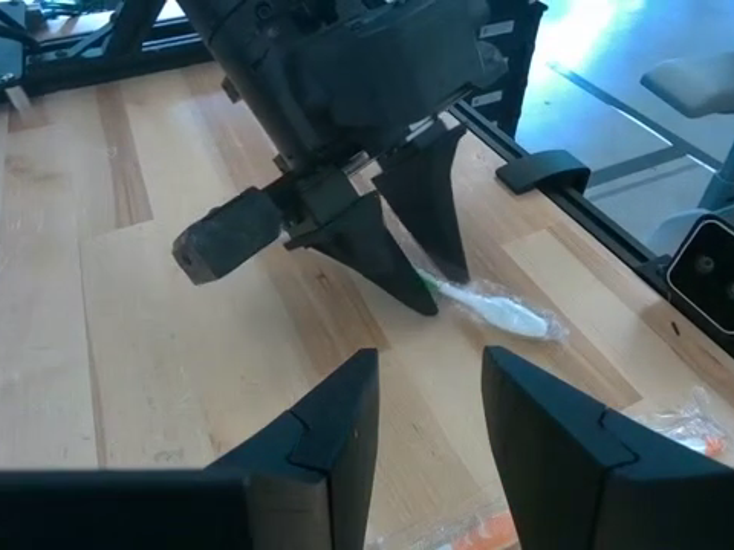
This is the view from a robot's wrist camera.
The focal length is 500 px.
The approach-axis offset between the TCP and the handle at (459, 294) is 146 millimetres.
In the left-right direction, the handle at (459, 294) is displaced from the claw by 26 millimetres right.
